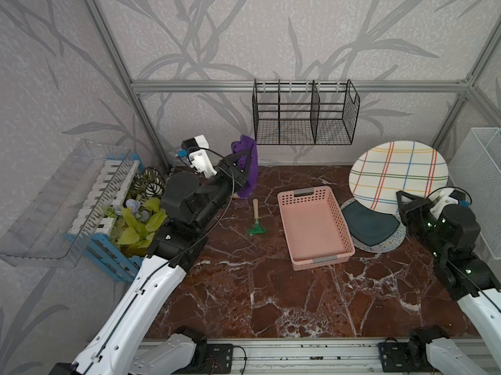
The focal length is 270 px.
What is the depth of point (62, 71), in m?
0.698
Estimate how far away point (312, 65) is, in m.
0.931
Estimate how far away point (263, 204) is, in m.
1.098
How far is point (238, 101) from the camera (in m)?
1.028
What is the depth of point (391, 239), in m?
0.984
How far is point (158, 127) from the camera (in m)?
1.104
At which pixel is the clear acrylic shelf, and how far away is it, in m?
(65, 209), 0.709 m
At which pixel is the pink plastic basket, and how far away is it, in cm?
(315, 224), 102.2 cm
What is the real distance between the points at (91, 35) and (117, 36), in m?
0.074
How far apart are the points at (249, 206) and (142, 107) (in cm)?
54.7
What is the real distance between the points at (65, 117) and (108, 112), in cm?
18.2
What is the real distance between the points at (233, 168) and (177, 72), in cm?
60.6
